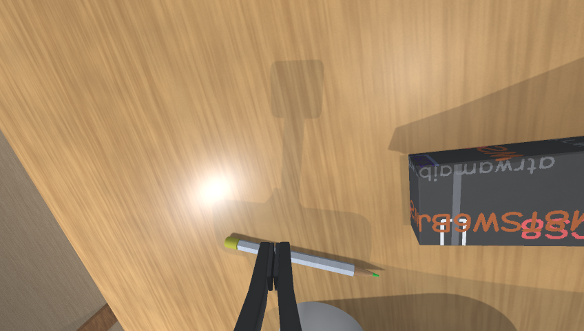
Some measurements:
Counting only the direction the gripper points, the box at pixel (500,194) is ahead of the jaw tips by 0.018 m.
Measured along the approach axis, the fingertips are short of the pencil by 0.046 m.
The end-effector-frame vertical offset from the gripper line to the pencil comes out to 0.071 m down.
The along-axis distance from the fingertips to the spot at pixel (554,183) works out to 0.015 m.
